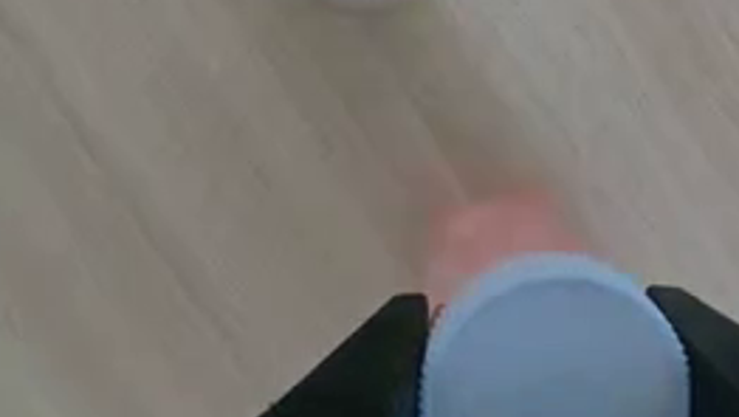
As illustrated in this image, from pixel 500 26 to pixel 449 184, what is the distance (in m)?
0.03

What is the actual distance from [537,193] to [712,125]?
0.03 metres

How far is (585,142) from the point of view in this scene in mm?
149

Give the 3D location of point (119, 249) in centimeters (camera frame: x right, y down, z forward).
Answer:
(-4.0, 0.7, 15.2)

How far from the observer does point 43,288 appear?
0.15 metres

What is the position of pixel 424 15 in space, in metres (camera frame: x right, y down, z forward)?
(0.009, -0.031, 0.146)

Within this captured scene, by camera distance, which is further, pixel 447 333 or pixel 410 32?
pixel 410 32

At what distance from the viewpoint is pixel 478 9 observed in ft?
0.48

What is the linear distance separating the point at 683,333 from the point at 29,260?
10.7cm

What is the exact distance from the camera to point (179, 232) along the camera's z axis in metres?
0.15

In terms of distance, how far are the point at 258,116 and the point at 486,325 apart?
0.07m

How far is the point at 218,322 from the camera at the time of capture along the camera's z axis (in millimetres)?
154

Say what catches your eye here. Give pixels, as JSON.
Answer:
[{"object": "pinkish bottle", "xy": [495, 252]}]

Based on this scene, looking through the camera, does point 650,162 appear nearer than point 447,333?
No

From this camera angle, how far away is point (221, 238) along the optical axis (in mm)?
152

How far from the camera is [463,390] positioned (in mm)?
86

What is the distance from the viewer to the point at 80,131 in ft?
0.49
